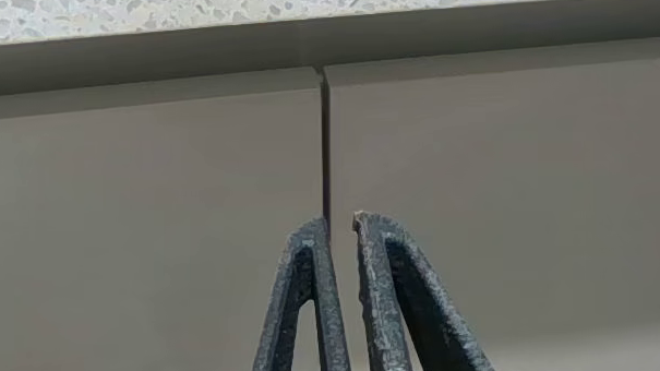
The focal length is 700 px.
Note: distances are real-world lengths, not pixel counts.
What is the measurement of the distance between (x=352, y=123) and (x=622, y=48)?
9.9 cm

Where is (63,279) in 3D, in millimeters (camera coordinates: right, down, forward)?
(-105, 37, 269)

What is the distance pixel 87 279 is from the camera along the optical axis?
272mm

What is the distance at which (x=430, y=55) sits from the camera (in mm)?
250

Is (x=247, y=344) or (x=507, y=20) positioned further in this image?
(x=247, y=344)

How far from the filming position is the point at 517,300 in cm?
32.3

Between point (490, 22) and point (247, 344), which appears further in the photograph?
point (247, 344)

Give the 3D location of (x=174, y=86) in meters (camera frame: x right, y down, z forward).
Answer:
(-0.052, -0.032, 0.236)

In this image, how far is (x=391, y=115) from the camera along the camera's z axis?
254mm

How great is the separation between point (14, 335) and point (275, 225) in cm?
11.8

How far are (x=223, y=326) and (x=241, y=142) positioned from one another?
9.3 centimetres

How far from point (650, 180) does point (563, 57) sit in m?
0.075

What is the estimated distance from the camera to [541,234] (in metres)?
0.301

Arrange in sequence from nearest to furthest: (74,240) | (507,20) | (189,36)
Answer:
(189,36), (507,20), (74,240)

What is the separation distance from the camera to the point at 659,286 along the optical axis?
0.334 metres

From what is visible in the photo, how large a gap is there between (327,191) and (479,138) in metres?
0.059

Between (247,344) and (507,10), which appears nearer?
(507,10)

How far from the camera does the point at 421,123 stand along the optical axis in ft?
0.849

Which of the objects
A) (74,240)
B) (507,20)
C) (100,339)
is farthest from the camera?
(100,339)

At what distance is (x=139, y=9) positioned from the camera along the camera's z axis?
19.3cm

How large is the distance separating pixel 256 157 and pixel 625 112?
13.8cm

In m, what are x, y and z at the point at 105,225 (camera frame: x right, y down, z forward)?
(-0.084, 0.015, 0.258)

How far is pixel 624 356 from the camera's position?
0.362m
